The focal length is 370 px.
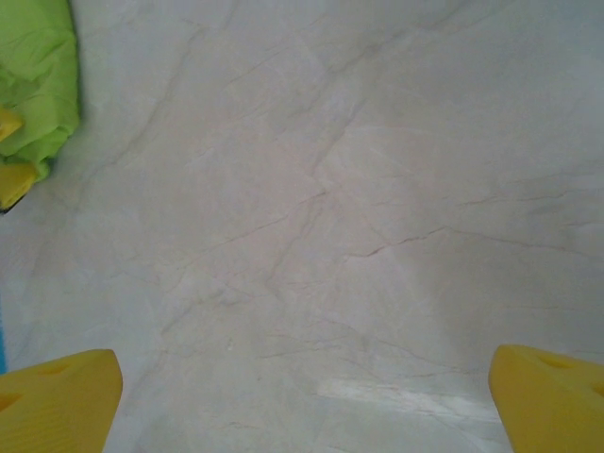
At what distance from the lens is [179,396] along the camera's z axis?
1.188 ft

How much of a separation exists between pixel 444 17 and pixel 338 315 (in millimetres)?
196

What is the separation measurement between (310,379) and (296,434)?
0.050m

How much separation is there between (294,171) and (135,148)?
19.6 centimetres

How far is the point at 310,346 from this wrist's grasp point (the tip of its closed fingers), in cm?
18.9

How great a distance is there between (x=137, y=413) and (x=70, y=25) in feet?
1.443

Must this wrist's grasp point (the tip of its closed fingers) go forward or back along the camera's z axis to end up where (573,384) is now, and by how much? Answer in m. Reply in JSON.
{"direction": "back", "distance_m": 0.024}

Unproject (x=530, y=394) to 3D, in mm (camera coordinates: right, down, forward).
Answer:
(49, 35, 78)

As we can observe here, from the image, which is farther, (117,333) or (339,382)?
(117,333)

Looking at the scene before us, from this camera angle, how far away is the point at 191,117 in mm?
327

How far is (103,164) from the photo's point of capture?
0.408 meters

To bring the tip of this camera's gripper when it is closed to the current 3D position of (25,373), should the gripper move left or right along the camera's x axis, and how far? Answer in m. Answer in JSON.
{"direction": "left", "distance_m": 0.059}

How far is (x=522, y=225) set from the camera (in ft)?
0.642

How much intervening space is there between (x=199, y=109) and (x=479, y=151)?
0.747 ft

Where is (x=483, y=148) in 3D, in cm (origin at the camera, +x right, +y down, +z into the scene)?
(10.3, -4.4, 20.3)

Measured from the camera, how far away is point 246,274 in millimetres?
303

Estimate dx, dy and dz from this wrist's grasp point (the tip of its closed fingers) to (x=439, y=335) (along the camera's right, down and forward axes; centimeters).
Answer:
(8.4, 3.0, 13.0)

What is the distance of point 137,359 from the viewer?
397mm

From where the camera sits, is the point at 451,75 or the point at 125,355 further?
the point at 125,355

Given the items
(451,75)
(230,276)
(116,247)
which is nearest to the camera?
(451,75)

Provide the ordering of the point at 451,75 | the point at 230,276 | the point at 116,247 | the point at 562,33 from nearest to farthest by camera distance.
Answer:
1. the point at 562,33
2. the point at 451,75
3. the point at 230,276
4. the point at 116,247

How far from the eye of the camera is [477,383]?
0.213 metres

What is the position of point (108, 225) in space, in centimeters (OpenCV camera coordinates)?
(-21.1, -0.3, 41.0)

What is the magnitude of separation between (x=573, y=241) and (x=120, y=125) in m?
0.398

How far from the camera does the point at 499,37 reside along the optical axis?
19.6 centimetres

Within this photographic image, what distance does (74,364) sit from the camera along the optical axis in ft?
0.265

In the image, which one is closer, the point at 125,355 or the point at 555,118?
the point at 555,118
